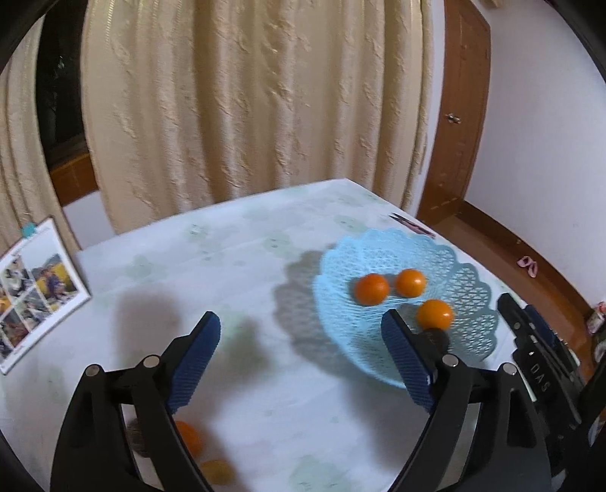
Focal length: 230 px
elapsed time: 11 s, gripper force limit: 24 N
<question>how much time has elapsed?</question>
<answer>11 s have elapsed.</answer>
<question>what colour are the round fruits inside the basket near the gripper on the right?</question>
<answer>The round fruits in that basket are orange.</answer>
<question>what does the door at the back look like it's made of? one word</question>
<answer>Wood</answer>
<question>Measure the straight-line distance from pixel (300, 62) to the light blue lattice basket at pixel (468, 282). A rough figure will do.</question>
<answer>28 inches</answer>
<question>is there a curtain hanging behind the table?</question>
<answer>Yes, there's a curtain hanging behind the table.</answer>
